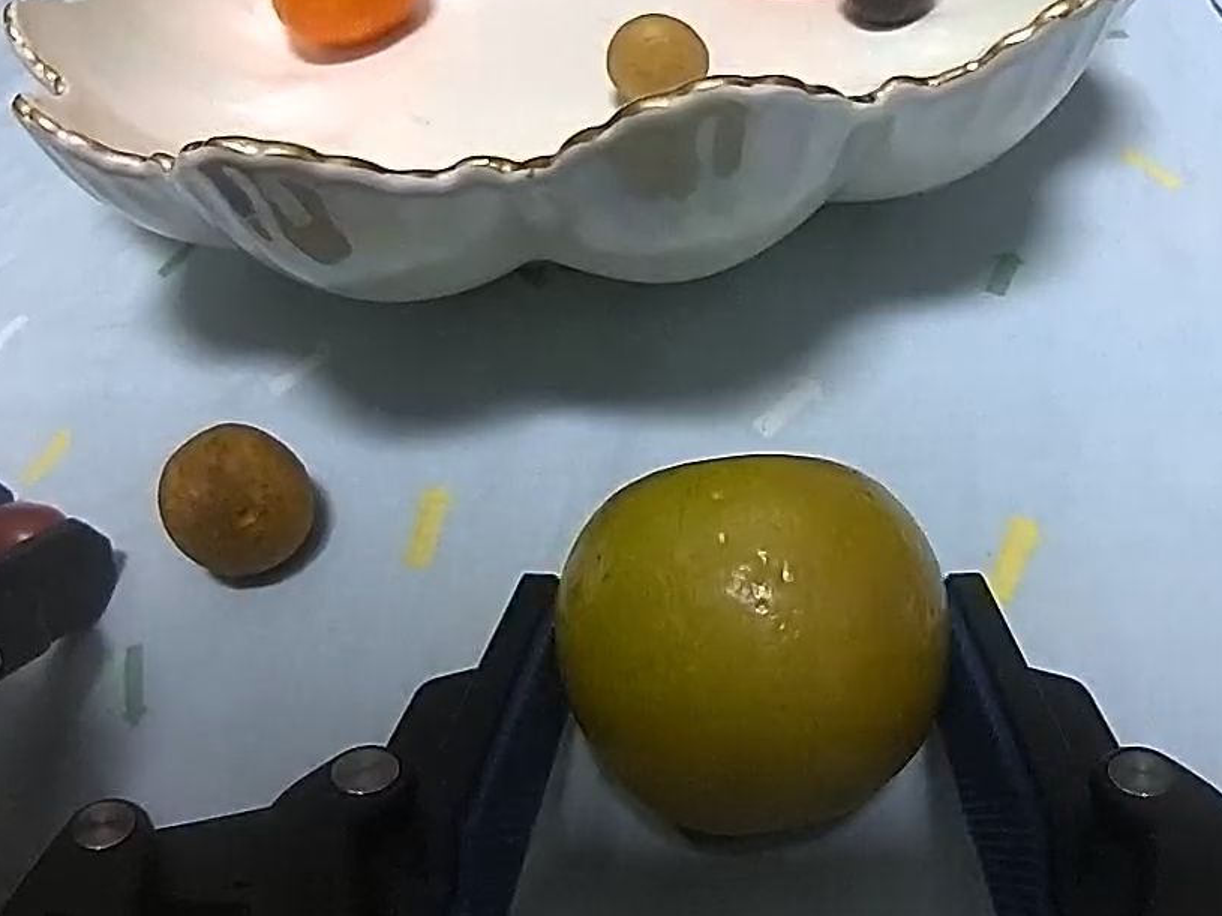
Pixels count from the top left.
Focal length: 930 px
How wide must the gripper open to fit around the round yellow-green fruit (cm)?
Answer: Approximately 4.3 cm
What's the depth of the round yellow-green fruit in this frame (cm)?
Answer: Approximately 8.8 cm
